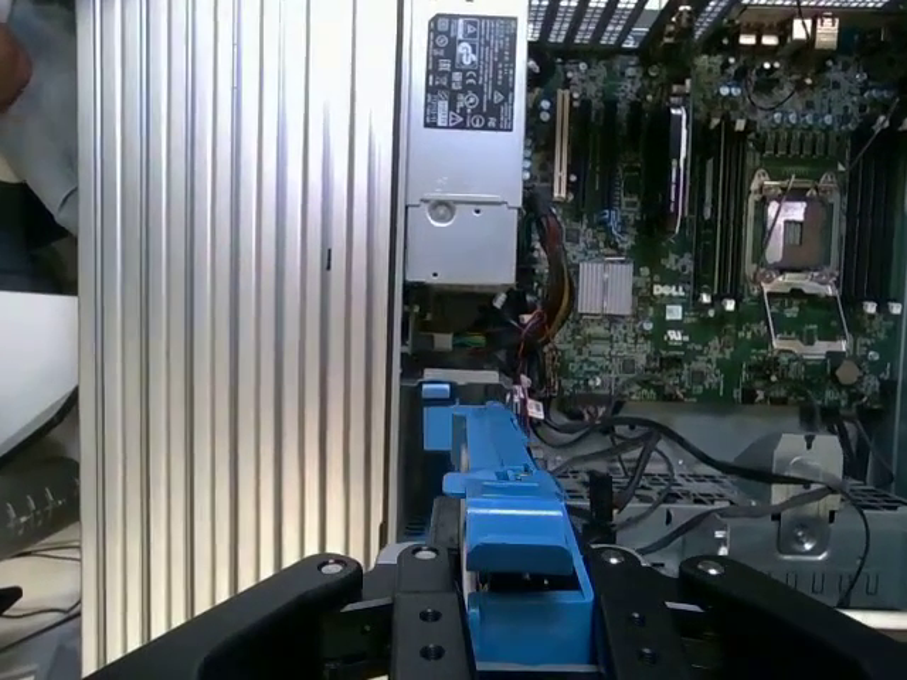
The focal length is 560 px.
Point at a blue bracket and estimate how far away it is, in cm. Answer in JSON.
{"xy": [517, 534], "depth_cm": 10.3}
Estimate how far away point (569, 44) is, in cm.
45.1
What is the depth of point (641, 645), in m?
0.083
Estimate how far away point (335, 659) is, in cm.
10.2
